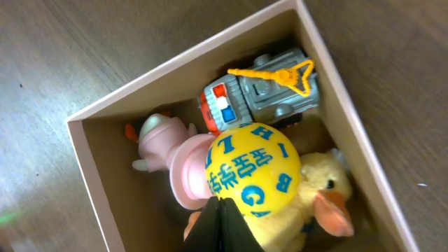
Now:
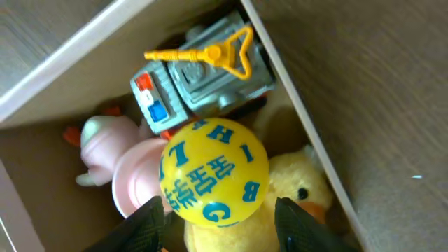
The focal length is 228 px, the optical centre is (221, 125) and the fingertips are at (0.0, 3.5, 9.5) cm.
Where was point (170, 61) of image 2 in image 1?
[245, 77]
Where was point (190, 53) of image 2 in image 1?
[265, 73]
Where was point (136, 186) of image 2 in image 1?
[189, 172]
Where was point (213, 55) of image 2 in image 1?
[283, 77]
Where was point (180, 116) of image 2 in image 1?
[244, 119]
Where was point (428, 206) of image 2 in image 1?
[431, 210]
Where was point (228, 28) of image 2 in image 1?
[291, 59]
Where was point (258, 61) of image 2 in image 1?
[313, 85]
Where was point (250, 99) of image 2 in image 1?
[296, 112]
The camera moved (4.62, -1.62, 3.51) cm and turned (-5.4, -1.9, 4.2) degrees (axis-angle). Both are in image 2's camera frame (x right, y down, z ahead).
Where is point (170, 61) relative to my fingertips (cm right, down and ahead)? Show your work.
In image 1: (245, 77)
Lens distortion: small
Corrected for the turn = (245, 77) rotated by (5.4, 1.9, -4.2) degrees = (249, 52)
Shift in x = 249 - 170 = 79 px
Pixels from centre = 249 - 221 = 28 px
Depth = (focal length * move right - pixels from centre * move ahead) / shift = (228 * 4.62 - 28 * 3.51) / 79 = (1053.36 - 98.28) / 79 = 955.08 / 79 = 12.1 cm
Right of the camera = (x - centre x) * depth / focal length = (170 - 221) * 12.1 / 228 = -2.7 cm
Down from the camera = (y - centre y) * depth / focal length = (61 - 125) * 12.1 / 228 = -3.4 cm
From the fingertips = (right, down, depth) - fingertips = (-2.7, -3.4, 12.1) - (0.0, 3.5, 9.5) = (-2.7, -6.9, 2.6) cm
Between the fingers? no
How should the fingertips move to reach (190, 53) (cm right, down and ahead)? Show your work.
In image 1: (265, 73)
Lens distortion: small
Corrected for the turn = (265, 73) rotated by (5.4, 1.9, -4.2) degrees = (269, 46)
Shift in x = 269 - 190 = 79 px
Pixels from centre = 269 - 221 = 48 px
Depth = (focal length * move right - pixels from centre * move ahead) / shift = (228 * 4.62 - 48 * 3.51) / 79 = (1053.36 - 168.48) / 79 = 884.88 / 79 = 11.2 cm
Right of the camera = (x - centre x) * depth / focal length = (190 - 221) * 11.2 / 228 = -1.5 cm
Down from the camera = (y - centre y) * depth / focal length = (53 - 125) * 11.2 / 228 = -3.5 cm
From the fingertips = (right, down, depth) - fingertips = (-1.5, -3.5, 11.2) - (0.0, 3.5, 9.5) = (-1.5, -7.0, 1.7) cm
Between the fingers? no
